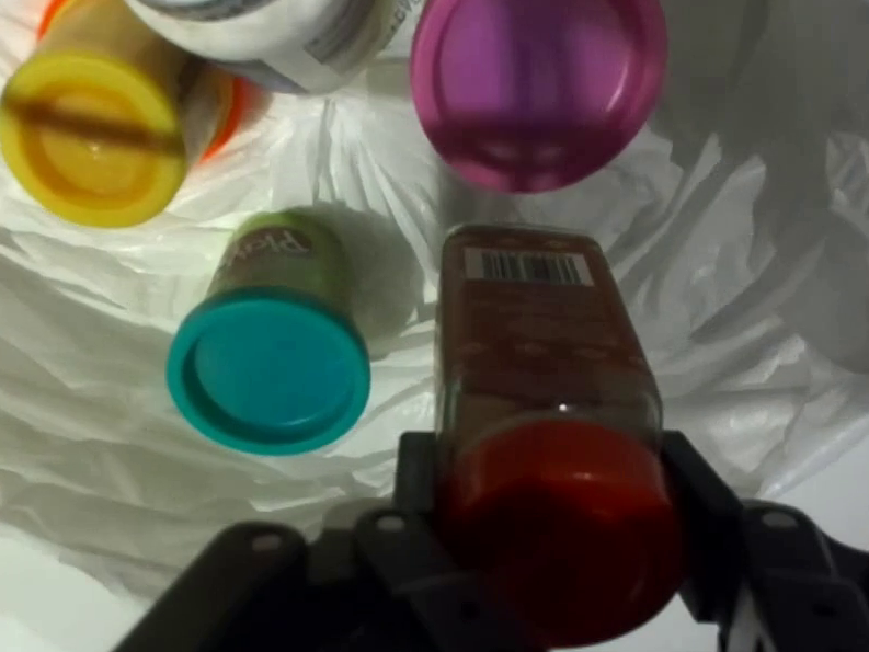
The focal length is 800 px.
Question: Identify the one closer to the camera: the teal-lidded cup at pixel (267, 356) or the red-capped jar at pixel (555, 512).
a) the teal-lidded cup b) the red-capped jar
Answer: b

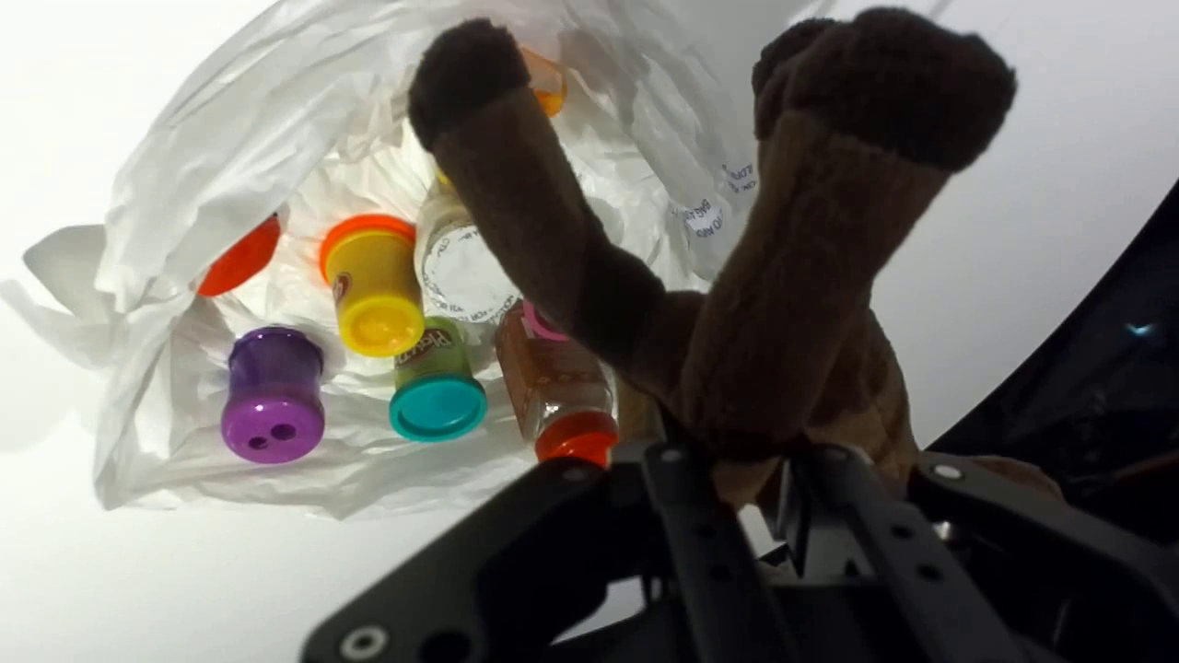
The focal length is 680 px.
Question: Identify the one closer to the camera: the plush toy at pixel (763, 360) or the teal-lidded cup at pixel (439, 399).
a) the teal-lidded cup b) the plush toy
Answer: b

